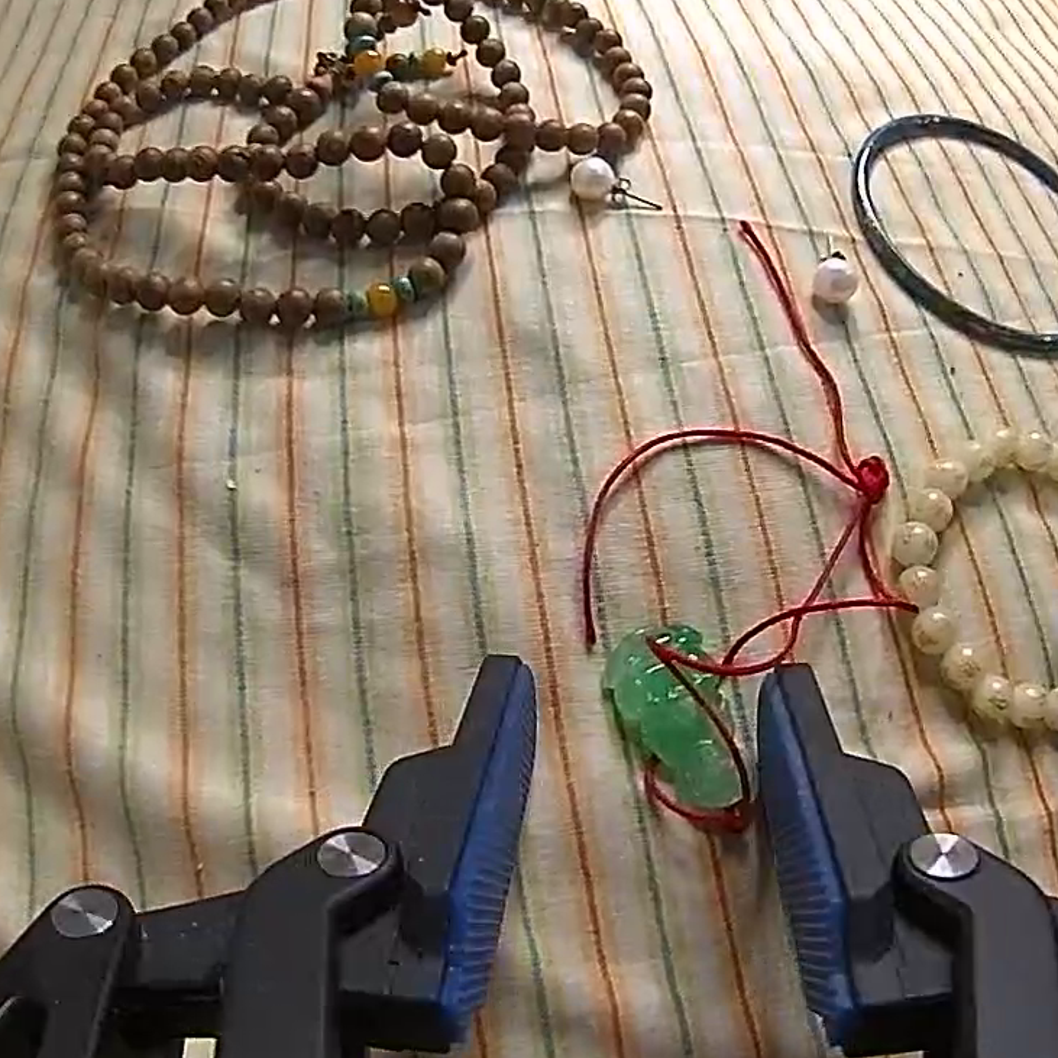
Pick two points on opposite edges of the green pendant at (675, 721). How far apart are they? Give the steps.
Real size: about 1.4 cm
Edge pixels: (633, 741), (719, 702)
Apparent size = sqrt((719 - 633)^2 + (741 - 702)^2) = 94 px
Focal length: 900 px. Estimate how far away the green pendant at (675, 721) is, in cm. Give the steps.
Distance = focal length * real size / apparent size = 900 * 1.4 / 94 = 13.4 cm
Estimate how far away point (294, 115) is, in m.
0.17
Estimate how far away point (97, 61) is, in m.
0.17
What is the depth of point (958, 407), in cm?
16.4
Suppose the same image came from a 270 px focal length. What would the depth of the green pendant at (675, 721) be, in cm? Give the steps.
Distance = focal length * real size / apparent size = 270 * 1.4 / 94 = 4.0 cm
